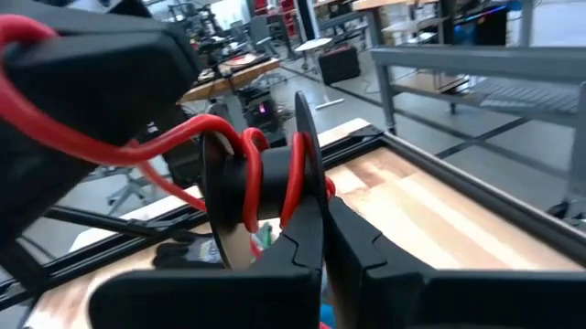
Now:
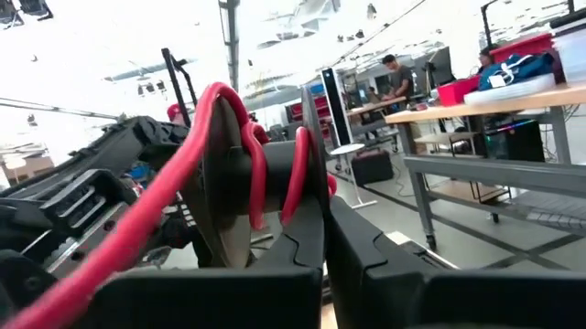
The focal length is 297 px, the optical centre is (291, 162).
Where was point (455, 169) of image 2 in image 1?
[421, 59]
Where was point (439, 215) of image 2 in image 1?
[402, 109]
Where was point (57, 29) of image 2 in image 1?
out of view
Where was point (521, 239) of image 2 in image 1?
[473, 127]
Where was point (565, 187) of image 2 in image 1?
[520, 71]
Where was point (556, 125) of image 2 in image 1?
[524, 12]
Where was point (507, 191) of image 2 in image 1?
[467, 80]
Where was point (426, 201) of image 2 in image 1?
[390, 95]
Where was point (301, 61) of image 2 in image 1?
out of view
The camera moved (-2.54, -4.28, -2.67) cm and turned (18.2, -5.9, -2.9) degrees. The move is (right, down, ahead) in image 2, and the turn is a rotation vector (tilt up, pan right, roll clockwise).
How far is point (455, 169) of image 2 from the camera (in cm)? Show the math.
Match in image 1: (421, 59)
Lens distortion: small
Without the rotation = (421, 59) rotated by (-18.2, 5.9, 2.9) degrees = (454, 162)
Parallax in y = 162 − 169 = -7 px, too small to triangulate
Depth by eye ≈ 158.1 cm
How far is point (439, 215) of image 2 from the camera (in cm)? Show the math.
Match in image 1: (402, 109)
Lens distortion: small
Without the rotation = (402, 109) rotated by (-18.2, 5.9, 2.9) degrees = (438, 211)
Parallax in y = 211 − 215 = -4 px, too small to triangulate
Depth by eye ≈ 256.4 cm
